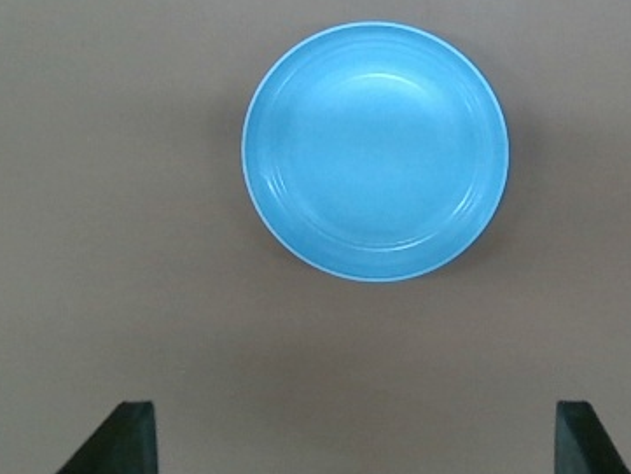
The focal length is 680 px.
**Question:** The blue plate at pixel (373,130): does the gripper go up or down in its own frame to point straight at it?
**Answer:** Up

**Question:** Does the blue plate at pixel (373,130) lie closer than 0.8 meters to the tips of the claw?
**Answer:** Yep

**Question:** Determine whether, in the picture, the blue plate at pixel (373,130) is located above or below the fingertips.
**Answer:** Above

